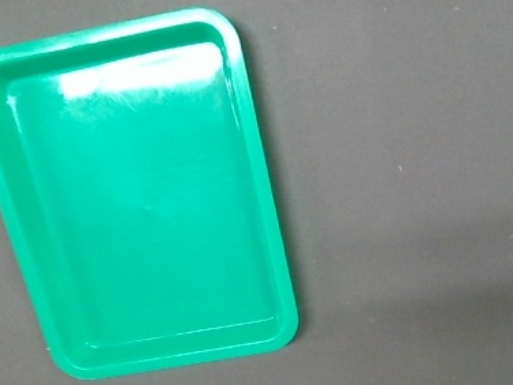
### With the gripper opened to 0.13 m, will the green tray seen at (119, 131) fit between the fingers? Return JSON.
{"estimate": false}

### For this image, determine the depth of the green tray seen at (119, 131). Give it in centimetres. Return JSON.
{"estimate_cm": 51.3}

